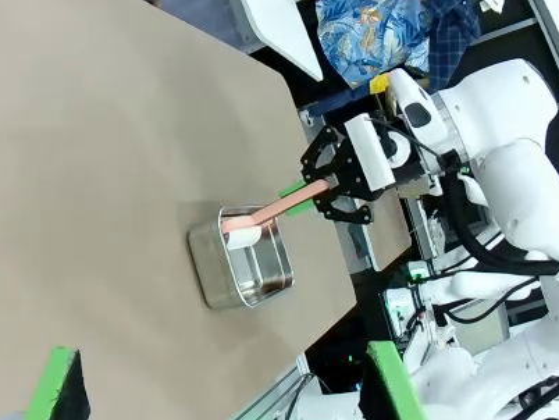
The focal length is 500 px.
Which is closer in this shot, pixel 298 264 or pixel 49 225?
pixel 49 225

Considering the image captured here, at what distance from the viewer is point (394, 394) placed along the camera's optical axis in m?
0.117

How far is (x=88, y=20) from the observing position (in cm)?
55.7

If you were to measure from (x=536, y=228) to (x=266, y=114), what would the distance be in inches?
25.31

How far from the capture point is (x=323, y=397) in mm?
1069

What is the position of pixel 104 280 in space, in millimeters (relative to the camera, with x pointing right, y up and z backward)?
(-166, -67, -459)

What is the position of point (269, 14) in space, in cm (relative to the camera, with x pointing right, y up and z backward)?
(-2.0, 56.4, -139.0)

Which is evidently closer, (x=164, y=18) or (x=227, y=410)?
(x=227, y=410)

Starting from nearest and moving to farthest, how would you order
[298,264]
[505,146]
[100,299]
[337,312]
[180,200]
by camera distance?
1. [100,299]
2. [505,146]
3. [180,200]
4. [298,264]
5. [337,312]

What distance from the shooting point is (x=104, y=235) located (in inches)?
18.92

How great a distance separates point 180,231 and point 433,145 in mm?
314

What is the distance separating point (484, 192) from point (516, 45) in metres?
4.226

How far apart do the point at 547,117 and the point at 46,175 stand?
1.793 feet

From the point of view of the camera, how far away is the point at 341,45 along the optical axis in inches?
73.61

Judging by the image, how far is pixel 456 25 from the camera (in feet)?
5.240

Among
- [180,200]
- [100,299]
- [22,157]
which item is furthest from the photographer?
[180,200]

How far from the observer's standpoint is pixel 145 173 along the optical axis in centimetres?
57.6

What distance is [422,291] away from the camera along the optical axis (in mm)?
2119

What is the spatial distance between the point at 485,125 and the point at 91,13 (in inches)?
19.27

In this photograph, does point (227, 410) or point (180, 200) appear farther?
point (180, 200)

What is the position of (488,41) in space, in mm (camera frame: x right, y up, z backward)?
(1919, 1507, -4140)

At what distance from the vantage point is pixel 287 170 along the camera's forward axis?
40.61 inches

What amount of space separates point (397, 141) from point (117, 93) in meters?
0.328
